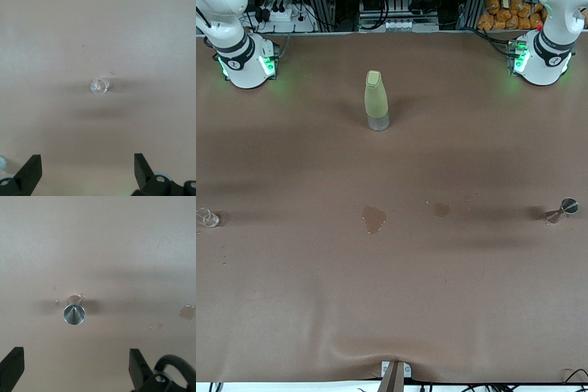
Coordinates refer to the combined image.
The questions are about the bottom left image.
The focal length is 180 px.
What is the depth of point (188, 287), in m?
0.528
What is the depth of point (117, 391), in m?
0.567
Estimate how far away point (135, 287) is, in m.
0.514
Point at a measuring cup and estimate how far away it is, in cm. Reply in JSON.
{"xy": [74, 312], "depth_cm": 39.9}
